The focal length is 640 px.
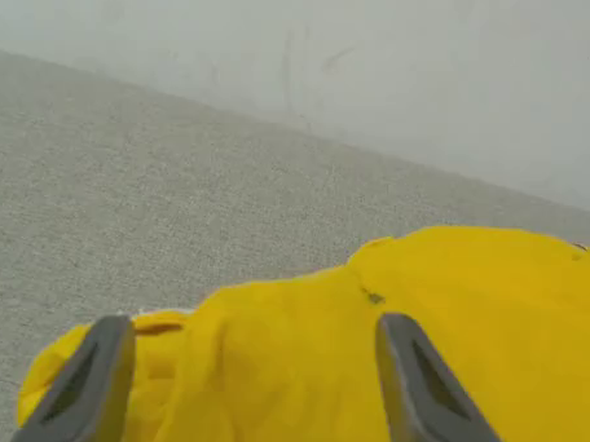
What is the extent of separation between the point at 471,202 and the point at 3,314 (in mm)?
242

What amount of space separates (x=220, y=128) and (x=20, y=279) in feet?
0.551

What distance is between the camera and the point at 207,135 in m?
0.356

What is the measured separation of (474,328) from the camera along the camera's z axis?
0.583 feet

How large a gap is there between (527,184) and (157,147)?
0.338 m

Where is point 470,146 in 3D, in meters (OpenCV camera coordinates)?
(0.143, -0.060, 0.536)

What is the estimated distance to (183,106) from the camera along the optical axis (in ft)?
1.269

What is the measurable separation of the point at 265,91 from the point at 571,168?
10.16 inches

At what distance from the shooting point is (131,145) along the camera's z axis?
1.076 feet

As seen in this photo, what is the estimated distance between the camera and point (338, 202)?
12.56 inches

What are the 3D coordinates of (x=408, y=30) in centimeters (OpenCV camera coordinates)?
(8.3, -14.2, 48.9)

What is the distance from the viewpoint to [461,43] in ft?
1.598

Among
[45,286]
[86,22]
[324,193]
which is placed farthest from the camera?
[86,22]

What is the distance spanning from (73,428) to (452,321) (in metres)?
0.122

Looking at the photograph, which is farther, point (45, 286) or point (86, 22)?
point (86, 22)

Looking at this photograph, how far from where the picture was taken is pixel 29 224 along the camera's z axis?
0.843ft

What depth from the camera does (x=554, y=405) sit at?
162mm

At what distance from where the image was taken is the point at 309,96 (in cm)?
53.5

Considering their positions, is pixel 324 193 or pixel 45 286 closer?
pixel 45 286

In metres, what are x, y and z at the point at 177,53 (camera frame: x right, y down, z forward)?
(-0.099, -0.138, 0.536)

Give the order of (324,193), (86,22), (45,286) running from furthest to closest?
(86,22)
(324,193)
(45,286)

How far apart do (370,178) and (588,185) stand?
0.274 m
